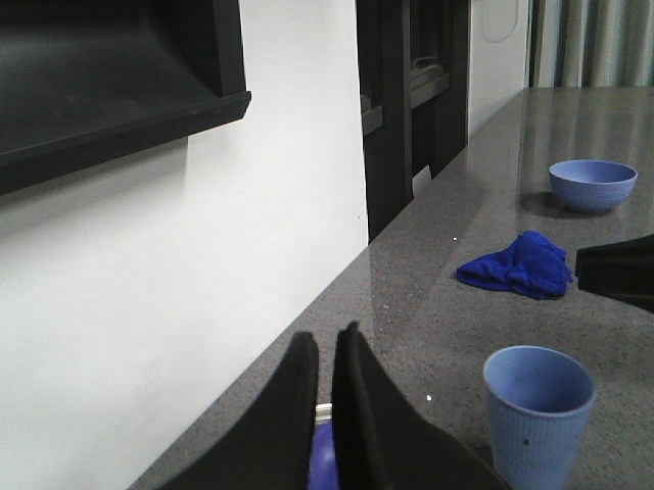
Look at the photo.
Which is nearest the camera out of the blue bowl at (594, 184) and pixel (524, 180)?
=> The blue bowl at (594, 184) is closest.
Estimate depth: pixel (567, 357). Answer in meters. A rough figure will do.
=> I'd estimate 0.43 meters.
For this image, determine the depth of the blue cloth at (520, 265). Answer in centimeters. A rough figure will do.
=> Estimated at 73 centimeters.
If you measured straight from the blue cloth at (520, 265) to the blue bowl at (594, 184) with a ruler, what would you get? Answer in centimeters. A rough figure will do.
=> Just about 27 centimeters.
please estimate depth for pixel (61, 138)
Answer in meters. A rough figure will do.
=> Pixel (61, 138) sits about 0.29 meters away.
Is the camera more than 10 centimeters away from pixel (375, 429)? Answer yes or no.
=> No.
